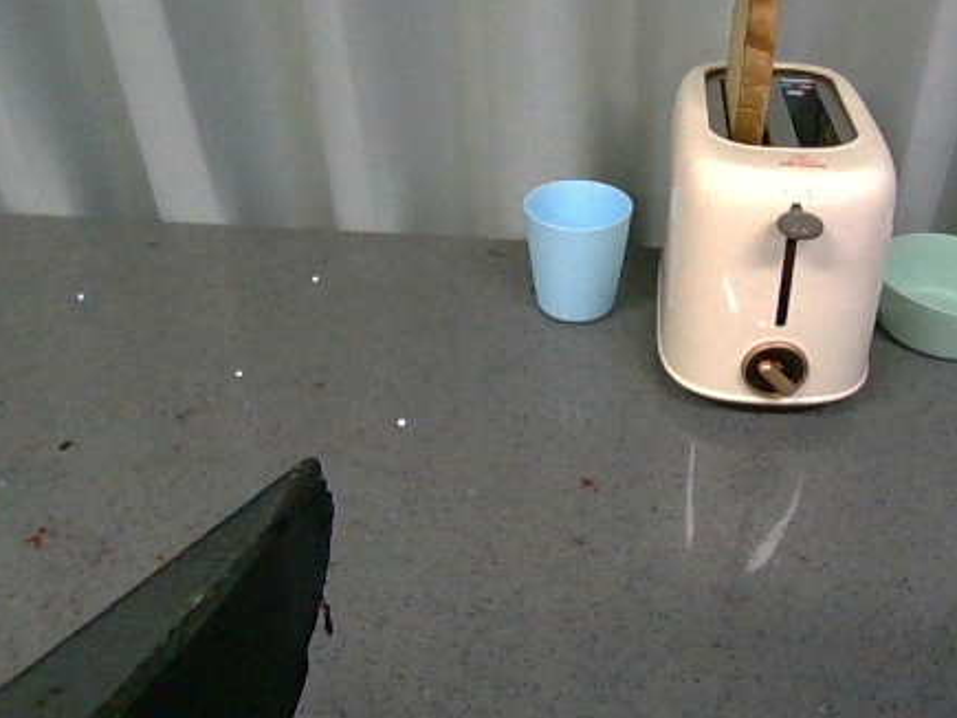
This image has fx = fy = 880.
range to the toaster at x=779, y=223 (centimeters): 46.8
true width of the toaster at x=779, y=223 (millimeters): 127
